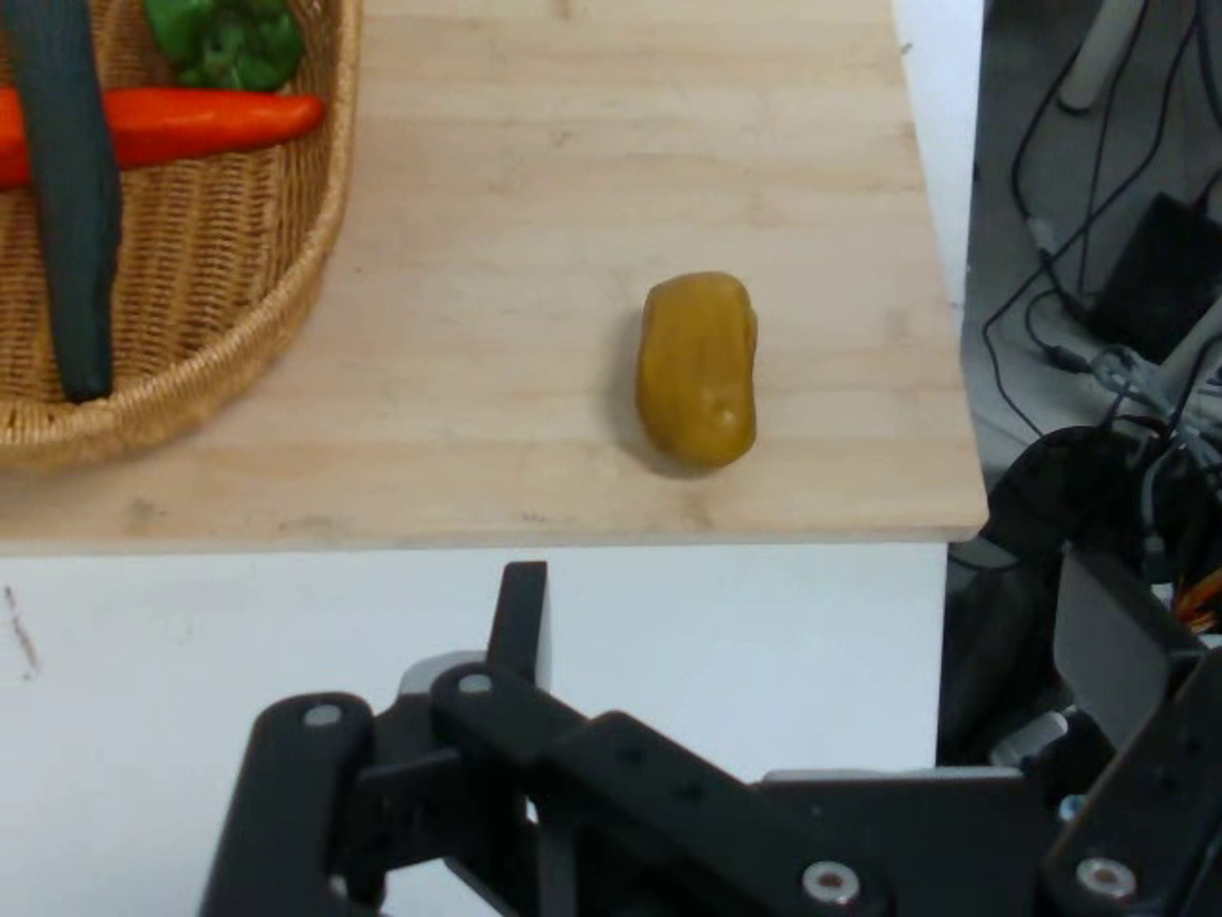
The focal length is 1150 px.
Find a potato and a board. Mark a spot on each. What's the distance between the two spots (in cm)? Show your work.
Potato: at (695, 369), depth: about 49.8 cm
Board: at (573, 230), depth: about 58.6 cm
Offset across the image: about 9.5 cm
Depth offset = 58.6 - 49.8 = 8.8 cm
Total distance = sqrt(offset across the image^2 + depth offset^2) = sqrt(9.5^2 + 8.8^2) = 12.9 cm
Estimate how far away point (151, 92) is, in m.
0.564
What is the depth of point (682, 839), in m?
0.101
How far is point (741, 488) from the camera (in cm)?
52.6
